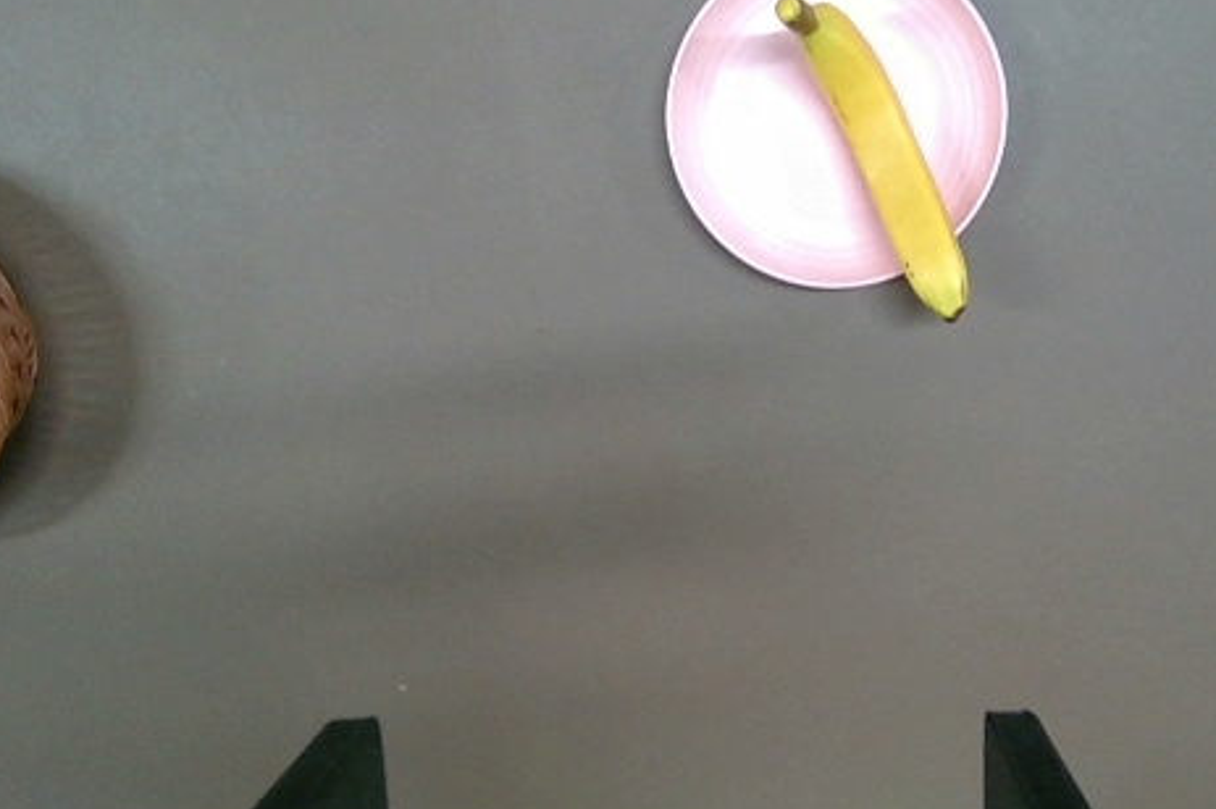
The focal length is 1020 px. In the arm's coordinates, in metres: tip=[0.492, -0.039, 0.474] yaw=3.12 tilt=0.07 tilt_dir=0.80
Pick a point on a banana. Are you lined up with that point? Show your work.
Banana: at (878, 161)
Spot straight below the gripper: (765, 327)
Error right in the image ≈ 0.064 m
Error up in the image ≈ 0.098 m
Image right, in the arm's axes = (cos(yaw), sin(yaw)) = (cos(3.12), sin(3.12)) = (-1.000, 0.022)
Image up, in the arm's axes = (-sin(yaw), cos(yaw)) = (-0.022, -1.000)
Move = error right * image right + error up * image up = 0.064 * (-1.000, 0.022) + 0.098 * (-0.022, -1.000) = (-0.066, -0.097) m
Target = tip + move = (0.492, -0.039) + (-0.066, -0.097) = (0.426, -0.136) m
Length of the move = sqrt((-0.066)^2 + (-0.097)^2) = 0.117 m
Lined up (within 0.02 m)? 0.117 >= 0.02, so no
